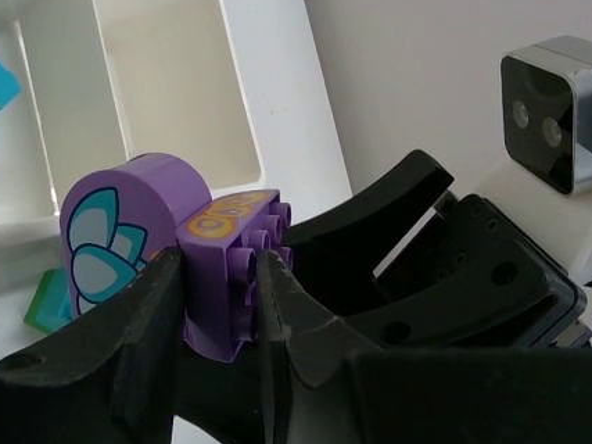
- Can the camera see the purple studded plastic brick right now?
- Yes
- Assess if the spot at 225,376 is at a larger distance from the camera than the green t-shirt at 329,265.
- The camera can't see the green t-shirt from here.
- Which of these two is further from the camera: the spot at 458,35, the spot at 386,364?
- The spot at 458,35 is farther.
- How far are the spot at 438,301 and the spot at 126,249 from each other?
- Best guess: 0.090 metres.
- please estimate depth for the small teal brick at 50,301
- 0.276 metres or so.
